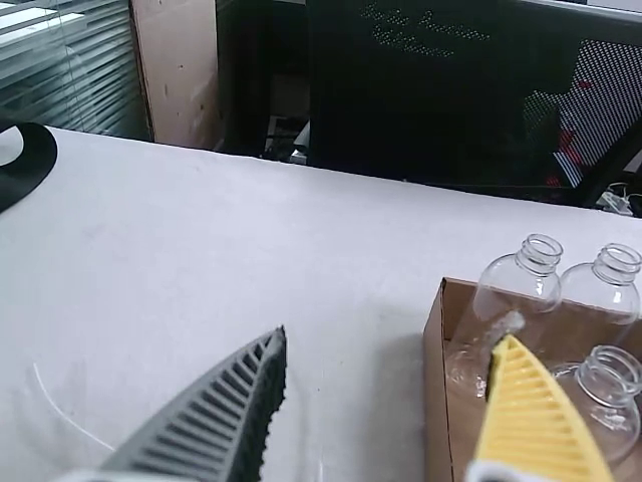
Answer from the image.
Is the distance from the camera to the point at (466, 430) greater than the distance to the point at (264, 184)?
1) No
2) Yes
1
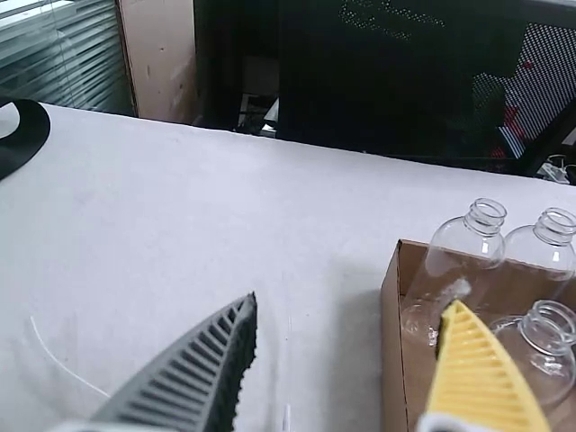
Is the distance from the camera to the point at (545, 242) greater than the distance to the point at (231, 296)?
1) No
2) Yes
1
